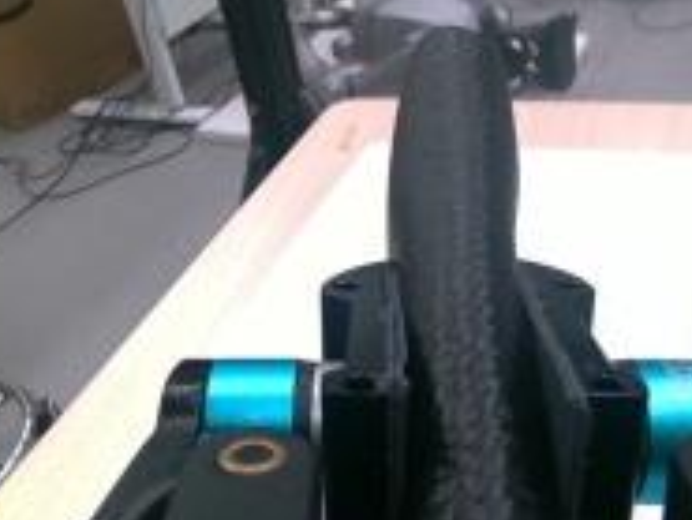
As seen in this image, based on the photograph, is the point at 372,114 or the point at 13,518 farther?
the point at 372,114

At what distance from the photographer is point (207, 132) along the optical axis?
2241 millimetres

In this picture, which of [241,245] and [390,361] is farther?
[241,245]

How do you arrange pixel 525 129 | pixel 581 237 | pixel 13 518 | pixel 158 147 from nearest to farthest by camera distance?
pixel 13 518
pixel 581 237
pixel 525 129
pixel 158 147

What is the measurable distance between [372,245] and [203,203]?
1.481 metres

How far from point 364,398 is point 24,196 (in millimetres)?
2213

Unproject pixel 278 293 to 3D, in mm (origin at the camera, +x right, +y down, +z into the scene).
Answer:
(-39, 20, 474)

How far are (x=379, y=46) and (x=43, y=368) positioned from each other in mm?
1145

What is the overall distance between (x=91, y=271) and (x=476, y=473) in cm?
178.6

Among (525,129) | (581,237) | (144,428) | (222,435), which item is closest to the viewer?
(222,435)

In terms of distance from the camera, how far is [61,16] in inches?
99.41

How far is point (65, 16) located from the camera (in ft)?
8.306

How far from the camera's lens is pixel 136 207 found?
1.980 meters

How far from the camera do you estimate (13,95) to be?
2466 mm

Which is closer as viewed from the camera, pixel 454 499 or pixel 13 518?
pixel 454 499

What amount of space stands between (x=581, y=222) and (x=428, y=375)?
410 mm

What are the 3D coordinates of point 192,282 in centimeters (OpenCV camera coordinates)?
(-9.8, 1.5, 52.8)

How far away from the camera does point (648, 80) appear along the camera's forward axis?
2176 millimetres

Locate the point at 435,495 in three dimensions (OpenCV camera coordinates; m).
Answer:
(0.009, 0.025, 0.083)

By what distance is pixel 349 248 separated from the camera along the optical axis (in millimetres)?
500

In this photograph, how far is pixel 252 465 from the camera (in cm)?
7.2

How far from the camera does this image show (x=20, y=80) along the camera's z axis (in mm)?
2470

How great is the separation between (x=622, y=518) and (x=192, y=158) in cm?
212.3
